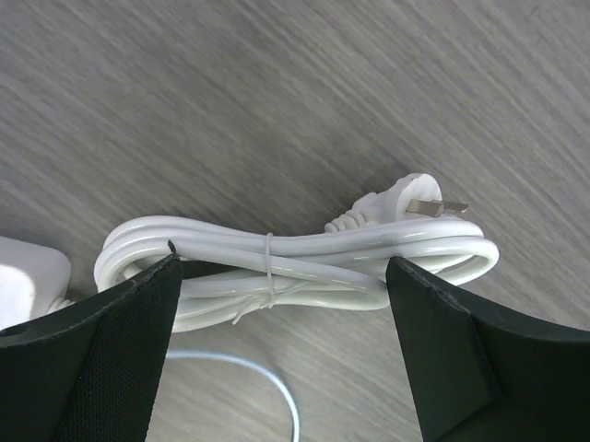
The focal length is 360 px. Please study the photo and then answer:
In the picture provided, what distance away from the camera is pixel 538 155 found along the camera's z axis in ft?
0.660

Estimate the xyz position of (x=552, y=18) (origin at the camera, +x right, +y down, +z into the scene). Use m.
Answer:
(0.137, -0.109, 0.192)

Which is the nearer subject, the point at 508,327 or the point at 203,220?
the point at 508,327

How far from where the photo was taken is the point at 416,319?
0.118m

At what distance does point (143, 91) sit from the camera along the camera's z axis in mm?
162

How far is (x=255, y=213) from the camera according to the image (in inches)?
7.02

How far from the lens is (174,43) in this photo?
0.532ft

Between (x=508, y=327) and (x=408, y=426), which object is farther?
(x=408, y=426)

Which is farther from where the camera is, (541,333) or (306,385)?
(306,385)

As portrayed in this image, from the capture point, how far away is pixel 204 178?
172mm

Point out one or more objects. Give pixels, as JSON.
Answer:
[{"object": "tied white cord", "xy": [304, 241]}]

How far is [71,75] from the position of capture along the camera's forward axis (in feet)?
0.514

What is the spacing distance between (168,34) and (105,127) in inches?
1.99

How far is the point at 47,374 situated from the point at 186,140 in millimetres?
122

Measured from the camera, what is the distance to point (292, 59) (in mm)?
172

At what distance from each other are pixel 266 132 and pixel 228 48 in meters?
0.042

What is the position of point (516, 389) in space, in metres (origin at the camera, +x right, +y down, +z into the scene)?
(0.042, 0.031, 0.068)

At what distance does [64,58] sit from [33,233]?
0.258 ft
